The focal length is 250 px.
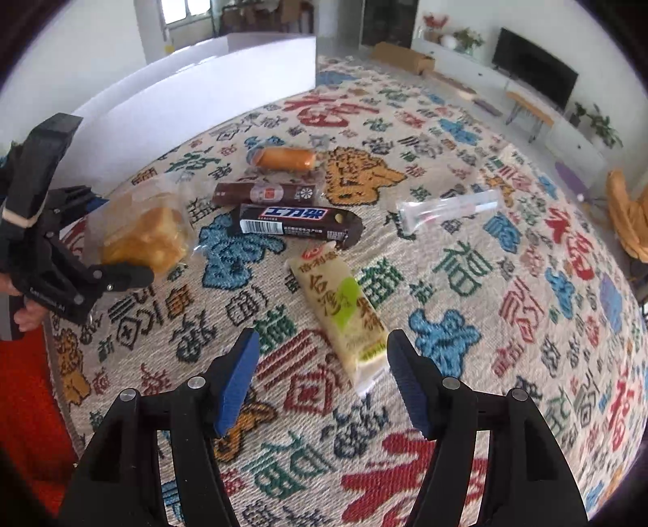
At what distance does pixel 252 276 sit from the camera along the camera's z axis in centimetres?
17.7

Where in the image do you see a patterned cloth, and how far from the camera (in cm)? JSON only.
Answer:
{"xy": [466, 280], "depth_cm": 17.7}

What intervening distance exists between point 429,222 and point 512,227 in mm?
109

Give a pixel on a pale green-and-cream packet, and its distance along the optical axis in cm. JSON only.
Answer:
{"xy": [344, 312], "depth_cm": 14.8}

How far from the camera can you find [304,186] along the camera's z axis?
197 millimetres

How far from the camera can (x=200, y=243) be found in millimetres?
190

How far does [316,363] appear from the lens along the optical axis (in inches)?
5.84

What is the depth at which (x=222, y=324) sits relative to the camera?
15.9cm

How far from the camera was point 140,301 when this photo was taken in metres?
0.164

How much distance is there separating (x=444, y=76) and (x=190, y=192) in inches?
111.04

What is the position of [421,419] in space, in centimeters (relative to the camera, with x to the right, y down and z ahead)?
(3.3, 5.0, 6.7)

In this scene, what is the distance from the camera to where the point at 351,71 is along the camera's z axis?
0.412 metres

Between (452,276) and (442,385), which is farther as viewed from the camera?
(452,276)

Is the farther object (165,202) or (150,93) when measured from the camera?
(150,93)

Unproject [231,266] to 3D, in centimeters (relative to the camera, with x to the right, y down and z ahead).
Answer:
(-6.7, -0.1, 18.0)

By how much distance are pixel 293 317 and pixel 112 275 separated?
13.1 cm

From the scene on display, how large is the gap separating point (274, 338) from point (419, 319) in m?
0.099

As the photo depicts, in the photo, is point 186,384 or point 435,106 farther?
point 435,106

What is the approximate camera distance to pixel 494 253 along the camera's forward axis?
0.190 meters
